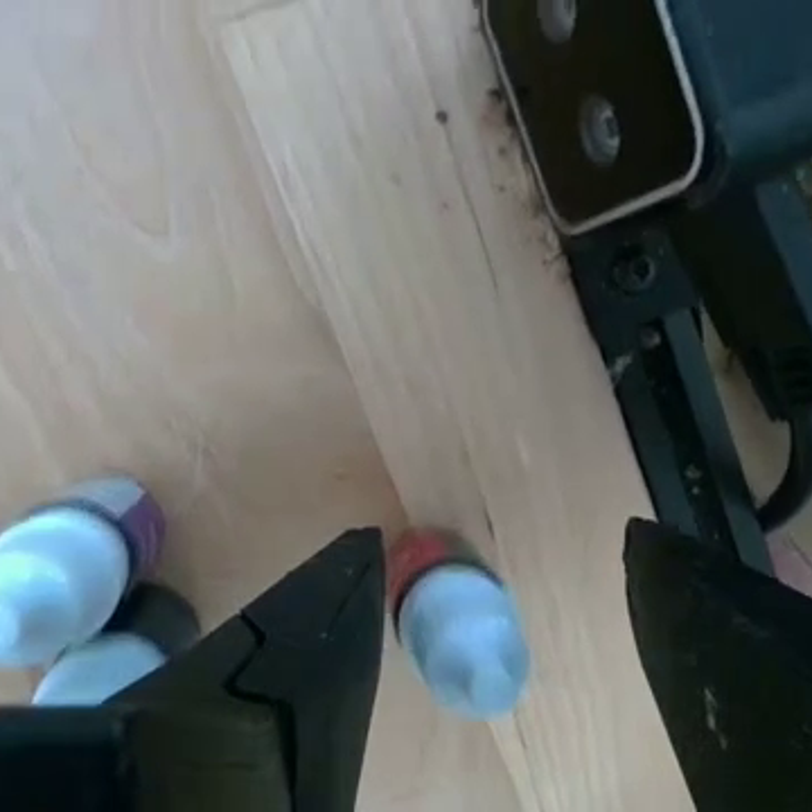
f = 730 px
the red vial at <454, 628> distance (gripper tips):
1.7 centimeters
